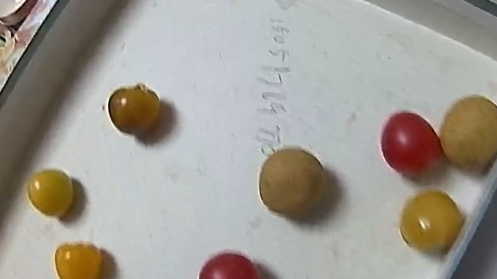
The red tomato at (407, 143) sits 6.9 inches from the camera.
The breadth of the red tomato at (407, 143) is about 0.8 inches.
